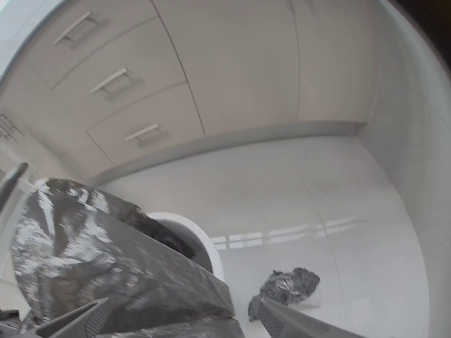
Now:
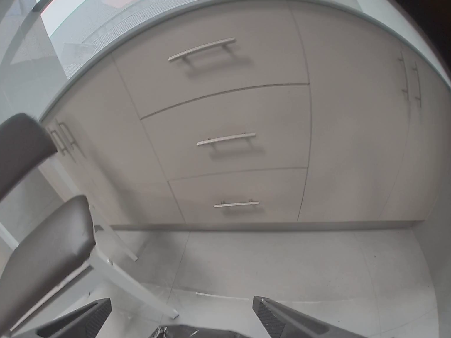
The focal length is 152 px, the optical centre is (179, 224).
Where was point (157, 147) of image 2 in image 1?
[68, 107]
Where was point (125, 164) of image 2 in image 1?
[53, 129]
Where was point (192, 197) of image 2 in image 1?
[108, 139]
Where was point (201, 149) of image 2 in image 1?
[98, 97]
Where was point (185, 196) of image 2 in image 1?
[103, 140]
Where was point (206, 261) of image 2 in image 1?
[138, 193]
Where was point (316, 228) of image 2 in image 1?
[236, 142]
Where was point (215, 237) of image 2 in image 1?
[146, 172]
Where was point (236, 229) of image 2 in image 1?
[163, 162]
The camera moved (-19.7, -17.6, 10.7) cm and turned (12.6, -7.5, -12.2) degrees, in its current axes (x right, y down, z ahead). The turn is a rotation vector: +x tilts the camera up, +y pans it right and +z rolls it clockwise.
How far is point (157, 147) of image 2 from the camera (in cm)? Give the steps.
Same point in image 1: (68, 107)
Lens distortion: too large to triangulate
Depth ≈ 44.0 cm
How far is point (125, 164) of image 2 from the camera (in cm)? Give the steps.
Same point in image 1: (53, 129)
Lens distortion: too large to triangulate
Depth ≈ 52.3 cm
